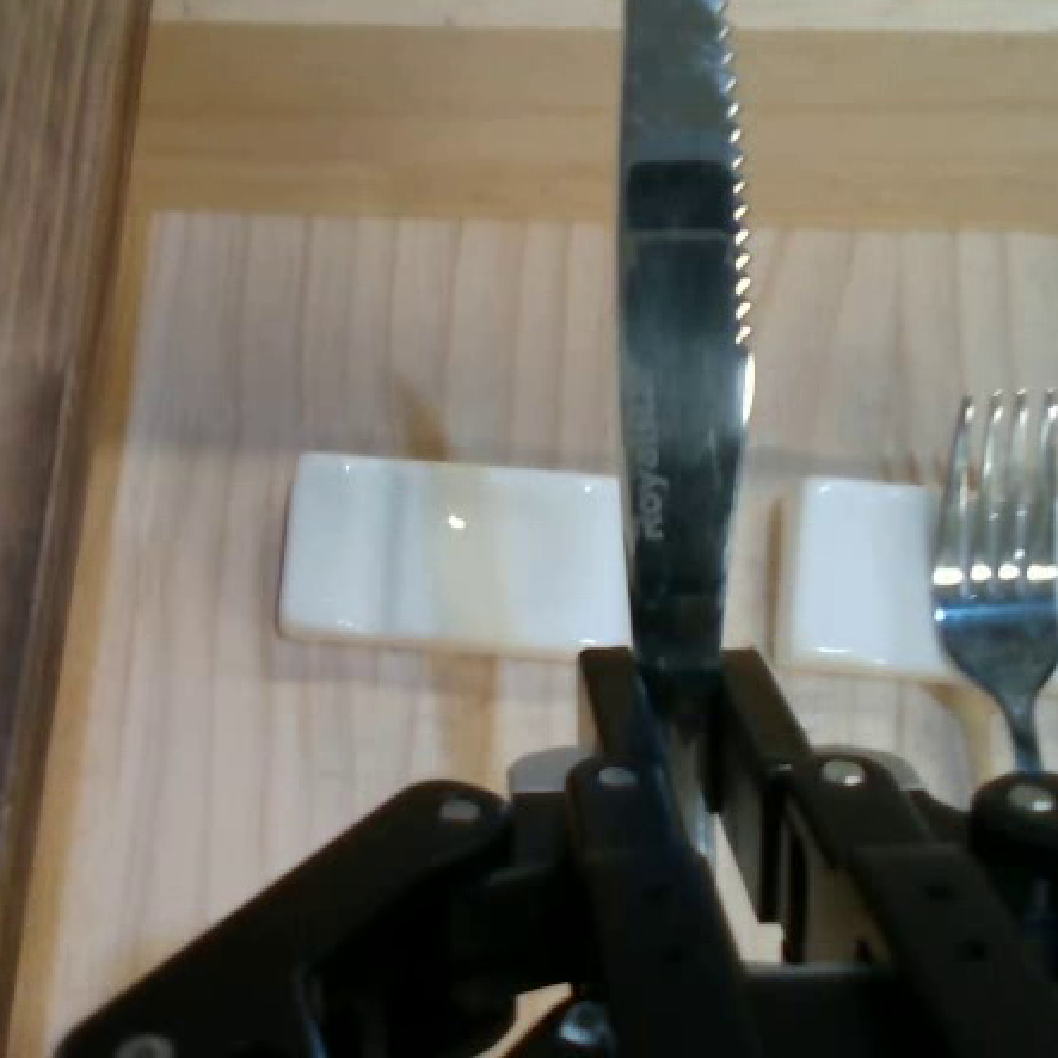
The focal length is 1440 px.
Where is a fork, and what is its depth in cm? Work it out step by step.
Position in the image: (994, 545)
Edges: (993, 395), (996, 701)
Span in pixels = sqrt((996 - 993)^2 + (701 - 395)^2) = 306 px
Real span ≈ 6.8 cm
Distance = focal length * real span / span in pixels = 1440 * 6.8 / 306 = 32.0 cm
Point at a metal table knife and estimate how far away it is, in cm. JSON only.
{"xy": [686, 366], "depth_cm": 15.9}
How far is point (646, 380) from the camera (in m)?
0.161
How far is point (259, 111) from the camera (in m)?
0.341
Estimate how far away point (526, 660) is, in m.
0.348
